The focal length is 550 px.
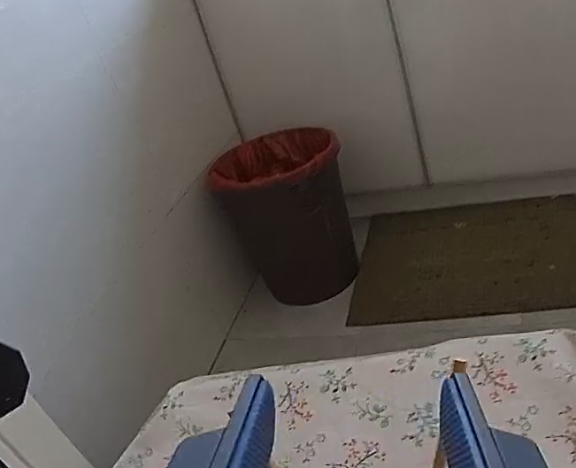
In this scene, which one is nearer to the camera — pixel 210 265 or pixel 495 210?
pixel 210 265

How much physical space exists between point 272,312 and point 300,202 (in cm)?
27.5

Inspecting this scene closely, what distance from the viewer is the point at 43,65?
708mm

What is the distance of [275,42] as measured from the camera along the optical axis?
43.48 inches

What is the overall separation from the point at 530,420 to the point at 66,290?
612mm

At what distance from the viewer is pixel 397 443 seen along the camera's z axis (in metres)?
0.47

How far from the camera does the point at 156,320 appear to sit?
2.986ft

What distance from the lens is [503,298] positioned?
3.108 ft

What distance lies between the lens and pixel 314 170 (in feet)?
3.18

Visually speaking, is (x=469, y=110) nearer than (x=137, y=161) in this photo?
No

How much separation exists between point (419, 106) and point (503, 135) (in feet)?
0.62

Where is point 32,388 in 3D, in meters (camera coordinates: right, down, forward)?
(-0.340, 0.196, 0.640)

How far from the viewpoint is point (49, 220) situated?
0.71 meters

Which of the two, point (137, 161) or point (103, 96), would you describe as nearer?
point (103, 96)

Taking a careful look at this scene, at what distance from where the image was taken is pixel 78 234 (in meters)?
0.76

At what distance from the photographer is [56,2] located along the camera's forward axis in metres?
0.72

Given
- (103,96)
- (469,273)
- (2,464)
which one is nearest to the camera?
(2,464)

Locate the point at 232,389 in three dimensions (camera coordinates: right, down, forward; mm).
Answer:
(-65, 173, 593)

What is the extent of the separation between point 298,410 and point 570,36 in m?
0.87

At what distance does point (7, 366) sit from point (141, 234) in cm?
78.6

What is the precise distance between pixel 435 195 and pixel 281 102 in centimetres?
41.2

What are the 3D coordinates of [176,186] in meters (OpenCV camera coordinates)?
(-0.210, -0.090, 1.008)

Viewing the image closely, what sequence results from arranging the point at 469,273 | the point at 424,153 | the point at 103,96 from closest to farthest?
the point at 103,96 → the point at 469,273 → the point at 424,153
